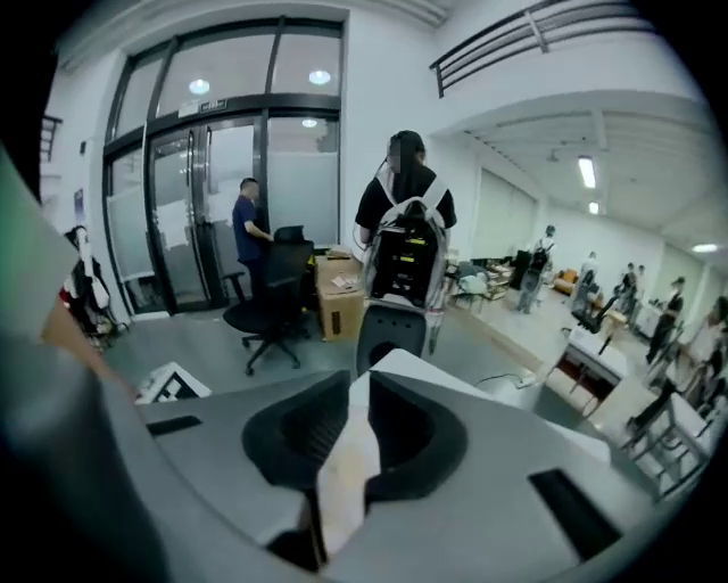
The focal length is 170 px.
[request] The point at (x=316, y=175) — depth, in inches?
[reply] The depth is 77 inches.
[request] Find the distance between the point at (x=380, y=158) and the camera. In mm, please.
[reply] It's 1871 millimeters away.
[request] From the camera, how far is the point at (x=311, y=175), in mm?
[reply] Close to 1933 millimeters.
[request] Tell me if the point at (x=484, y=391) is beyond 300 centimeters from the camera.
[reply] No.
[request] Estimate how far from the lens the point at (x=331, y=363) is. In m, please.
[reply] Estimated at 1.37 meters.
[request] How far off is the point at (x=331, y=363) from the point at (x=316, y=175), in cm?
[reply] Roughly 216 centimeters.
